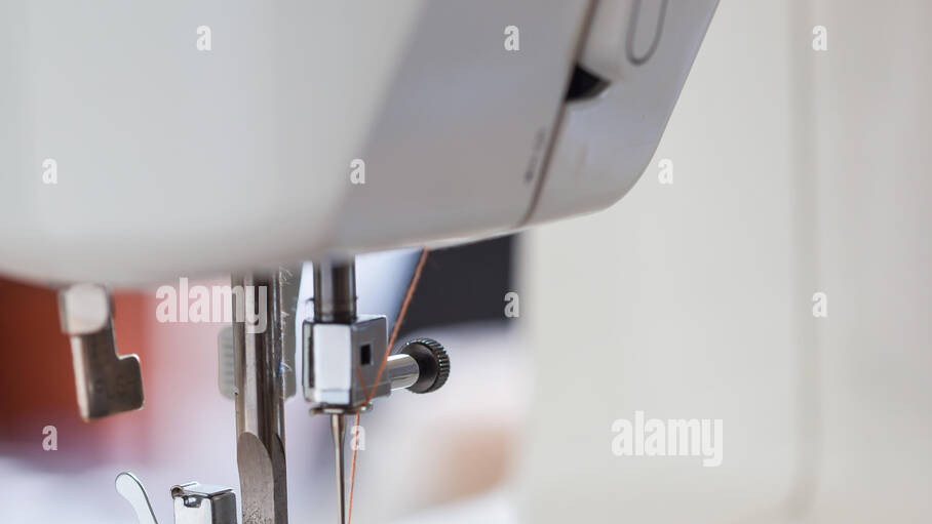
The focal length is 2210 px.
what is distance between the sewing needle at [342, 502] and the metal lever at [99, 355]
5 cm
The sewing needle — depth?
37 cm
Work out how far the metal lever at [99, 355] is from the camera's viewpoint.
34 cm
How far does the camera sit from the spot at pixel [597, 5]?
34 cm
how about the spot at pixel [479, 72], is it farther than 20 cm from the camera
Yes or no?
yes
